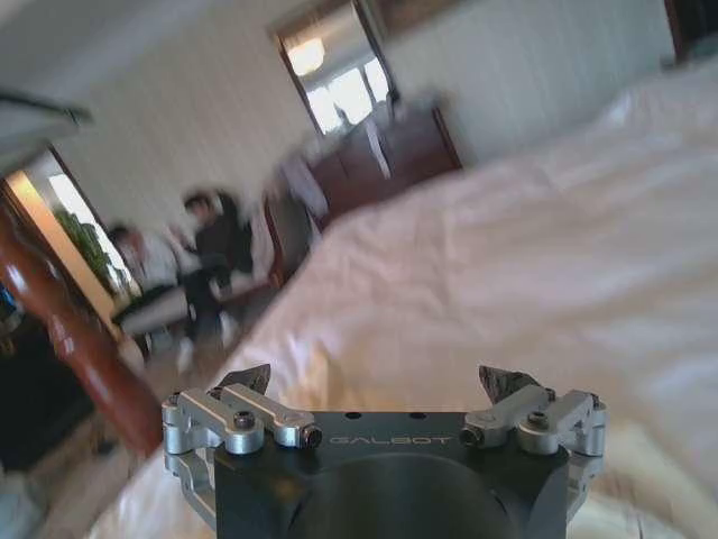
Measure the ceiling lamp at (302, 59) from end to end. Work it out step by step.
Actual size: about 28.5 cm
Edges: (291, 65), (324, 49)
Size in pixels = sqrt((324 - 291)^2 + (65 - 49)^2) = 37 px
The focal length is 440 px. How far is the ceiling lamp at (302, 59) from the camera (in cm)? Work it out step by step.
Depth = focal length * actual size / size in pixels = 440 * 28.5 / 37 = 338.9 cm
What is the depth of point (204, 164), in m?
3.874
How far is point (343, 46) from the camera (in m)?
3.285
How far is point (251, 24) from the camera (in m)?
3.376
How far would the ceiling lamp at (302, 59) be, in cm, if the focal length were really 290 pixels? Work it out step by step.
Depth = focal length * actual size / size in pixels = 290 * 28.5 / 37 = 223.4 cm
